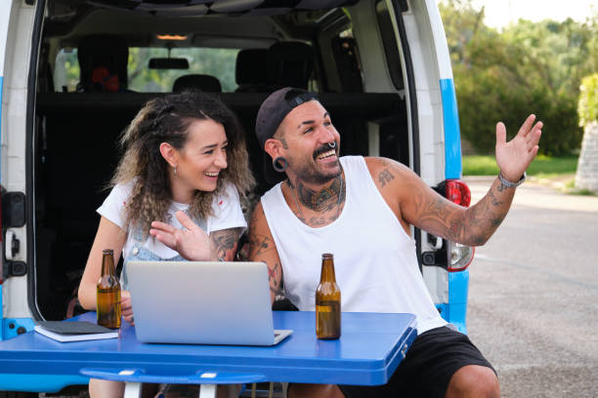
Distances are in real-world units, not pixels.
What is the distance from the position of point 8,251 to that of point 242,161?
3.14ft

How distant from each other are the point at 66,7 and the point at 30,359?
11.6 ft

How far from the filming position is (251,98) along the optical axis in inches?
165

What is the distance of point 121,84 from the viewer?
17.2 ft

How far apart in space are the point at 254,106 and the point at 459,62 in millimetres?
38837

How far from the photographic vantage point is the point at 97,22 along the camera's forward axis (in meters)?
5.52

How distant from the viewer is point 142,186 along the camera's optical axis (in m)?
3.07

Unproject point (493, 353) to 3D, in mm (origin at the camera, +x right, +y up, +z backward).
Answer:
(1283, -1019, -5484)

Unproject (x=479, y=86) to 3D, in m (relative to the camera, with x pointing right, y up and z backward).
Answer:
(7.56, 4.73, -34.94)

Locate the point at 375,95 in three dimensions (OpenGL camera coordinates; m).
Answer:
(0.39, 0.52, -4.20)

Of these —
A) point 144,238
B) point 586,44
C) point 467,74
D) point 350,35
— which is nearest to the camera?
point 144,238

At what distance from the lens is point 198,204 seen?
306 cm

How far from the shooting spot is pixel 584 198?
17547mm

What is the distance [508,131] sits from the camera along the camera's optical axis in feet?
118

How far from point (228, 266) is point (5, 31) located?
62.9 inches

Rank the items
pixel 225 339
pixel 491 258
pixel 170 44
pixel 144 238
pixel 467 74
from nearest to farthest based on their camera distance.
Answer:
pixel 225 339
pixel 144 238
pixel 170 44
pixel 491 258
pixel 467 74

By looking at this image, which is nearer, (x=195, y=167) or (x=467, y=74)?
(x=195, y=167)

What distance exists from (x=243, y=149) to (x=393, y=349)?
1335 millimetres

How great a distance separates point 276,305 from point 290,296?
0.75 ft

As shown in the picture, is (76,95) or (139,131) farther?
(76,95)

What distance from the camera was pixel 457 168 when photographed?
11.1 feet

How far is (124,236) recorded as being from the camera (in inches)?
120

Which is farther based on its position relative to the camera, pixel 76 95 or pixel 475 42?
pixel 475 42
